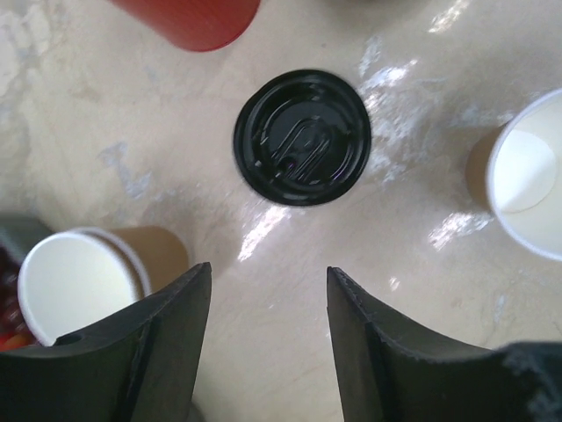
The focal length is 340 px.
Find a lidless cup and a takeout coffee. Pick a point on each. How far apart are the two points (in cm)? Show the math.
Lidless cup: at (527, 177), depth ≈ 24.8 cm
Takeout coffee: at (302, 137), depth ≈ 24.0 cm
Gap in the image plane ≈ 16.7 cm
Depth gap = 24.8 - 24.0 = 0.8 cm
Total distance = √(gap in the image plane² + depth gap²) = √(16.7² + 0.8²) = 16.7 cm
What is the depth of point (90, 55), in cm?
31.1
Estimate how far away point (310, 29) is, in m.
0.269
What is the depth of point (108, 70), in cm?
31.0
